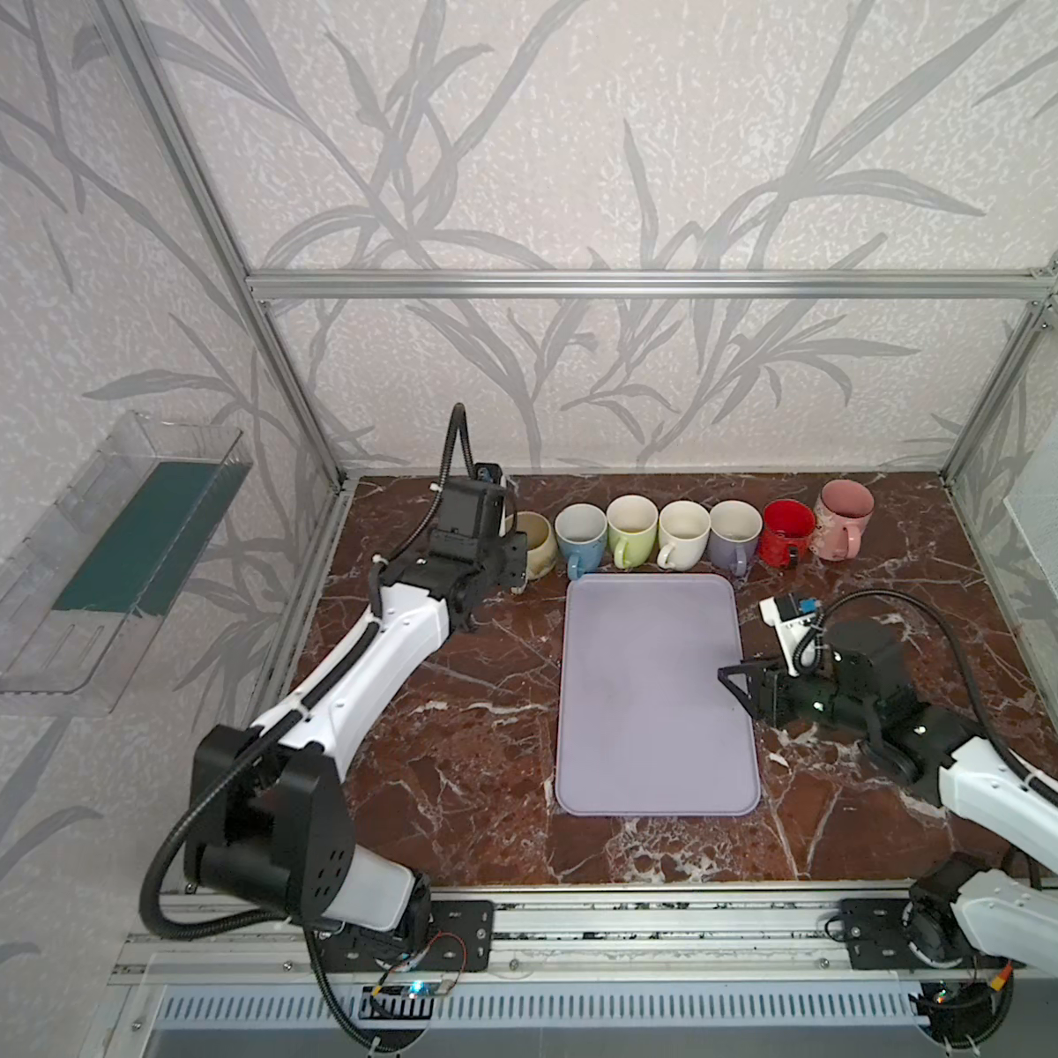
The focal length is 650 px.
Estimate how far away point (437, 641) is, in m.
0.587
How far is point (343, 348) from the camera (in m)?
1.069
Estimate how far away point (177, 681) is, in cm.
84.9
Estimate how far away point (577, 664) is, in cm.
98.2
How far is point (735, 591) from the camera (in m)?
1.061
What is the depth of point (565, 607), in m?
1.033
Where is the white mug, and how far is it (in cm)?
(683, 525), 107.6 cm
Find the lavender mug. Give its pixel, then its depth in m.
(735, 525), 1.079 m
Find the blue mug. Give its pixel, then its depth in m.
(581, 528), 1.055 m
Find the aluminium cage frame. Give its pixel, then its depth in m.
(264, 286), 0.959 m
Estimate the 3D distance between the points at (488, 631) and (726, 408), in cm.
57.7
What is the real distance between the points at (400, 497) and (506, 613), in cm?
33.7
